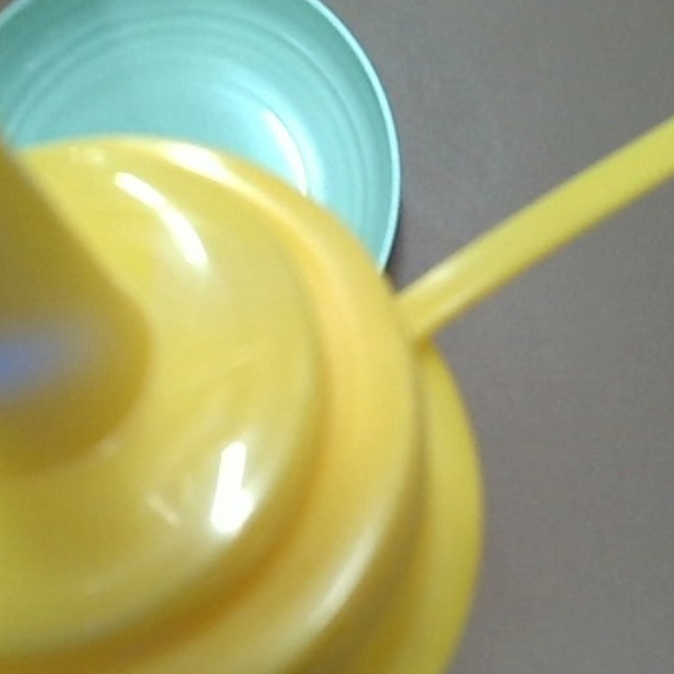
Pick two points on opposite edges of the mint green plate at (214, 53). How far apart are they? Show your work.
True size ≈ 17.0 cm
Edge pixels: (2, 12), (395, 137)
Size in pixels = √((395 − 2)² + (137 − 12)²) = 412 px
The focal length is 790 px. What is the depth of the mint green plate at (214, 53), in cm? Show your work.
Distance from the camera = focal length × true size ÷ size in pixels = 790 × 17.0 ÷ 412 = 32.6 cm
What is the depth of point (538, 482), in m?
0.316
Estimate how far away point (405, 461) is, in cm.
7.6
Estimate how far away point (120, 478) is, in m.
0.069
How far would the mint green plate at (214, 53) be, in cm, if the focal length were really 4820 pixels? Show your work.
Distance from the camera = focal length × true size ÷ size in pixels = 4820 × 17.0 ÷ 412 = 198.9 cm
